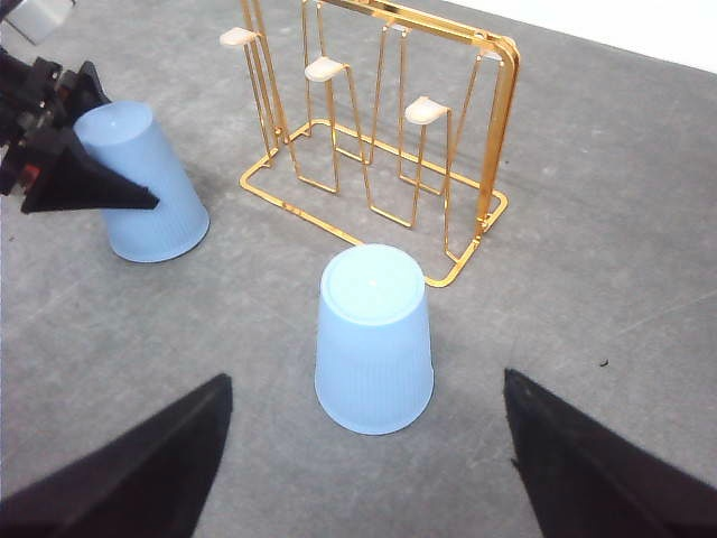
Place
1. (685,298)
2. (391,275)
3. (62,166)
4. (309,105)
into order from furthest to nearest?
(309,105)
(685,298)
(62,166)
(391,275)

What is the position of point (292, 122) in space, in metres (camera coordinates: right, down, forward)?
(-0.081, -0.156, 0.545)

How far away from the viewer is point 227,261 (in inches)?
16.58

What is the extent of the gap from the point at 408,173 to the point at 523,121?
0.150m

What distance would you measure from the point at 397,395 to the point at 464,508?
0.250 ft

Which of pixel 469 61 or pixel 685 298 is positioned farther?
pixel 469 61

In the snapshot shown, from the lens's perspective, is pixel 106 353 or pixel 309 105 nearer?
pixel 106 353

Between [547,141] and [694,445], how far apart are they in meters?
0.311

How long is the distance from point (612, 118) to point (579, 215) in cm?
16.2

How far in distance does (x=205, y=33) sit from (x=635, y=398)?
64.9 cm

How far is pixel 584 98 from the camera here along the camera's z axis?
565 millimetres

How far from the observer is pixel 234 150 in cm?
51.5

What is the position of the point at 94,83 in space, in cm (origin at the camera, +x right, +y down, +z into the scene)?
(-20.4, -13.7, 38.0)

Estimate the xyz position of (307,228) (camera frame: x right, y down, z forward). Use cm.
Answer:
(-5.3, -3.5, 44.5)

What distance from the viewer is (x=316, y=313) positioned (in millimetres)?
388

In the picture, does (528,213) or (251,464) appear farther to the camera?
(528,213)

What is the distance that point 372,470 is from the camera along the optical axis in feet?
1.026

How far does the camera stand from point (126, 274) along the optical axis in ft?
1.358

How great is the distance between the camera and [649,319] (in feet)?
1.248

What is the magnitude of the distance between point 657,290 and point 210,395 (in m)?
0.387

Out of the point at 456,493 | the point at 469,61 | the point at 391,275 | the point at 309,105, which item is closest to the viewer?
the point at 391,275

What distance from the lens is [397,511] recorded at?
11.73 inches

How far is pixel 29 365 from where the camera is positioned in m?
0.361
